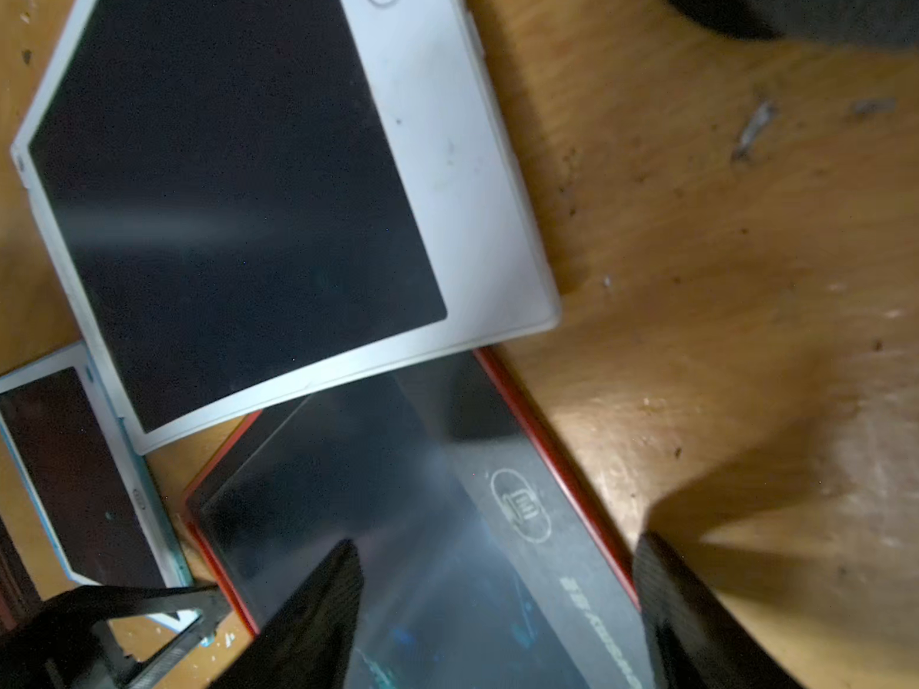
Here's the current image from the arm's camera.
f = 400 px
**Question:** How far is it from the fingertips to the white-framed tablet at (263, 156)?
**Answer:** 118 millimeters away.

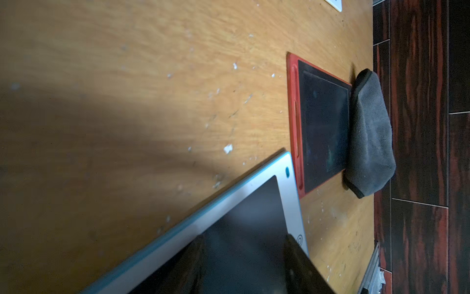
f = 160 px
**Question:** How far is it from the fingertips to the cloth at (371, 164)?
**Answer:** 302 millimeters away.

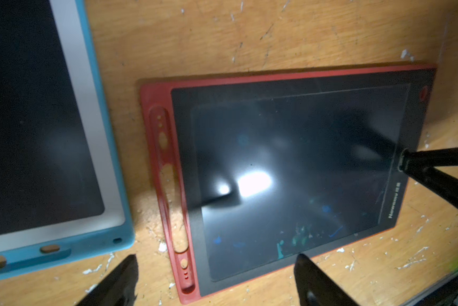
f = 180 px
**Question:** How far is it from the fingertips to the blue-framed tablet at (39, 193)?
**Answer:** 93 millimeters away.

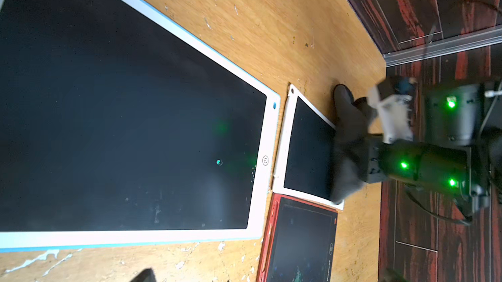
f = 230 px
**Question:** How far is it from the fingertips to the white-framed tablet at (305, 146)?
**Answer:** 311 millimeters away.

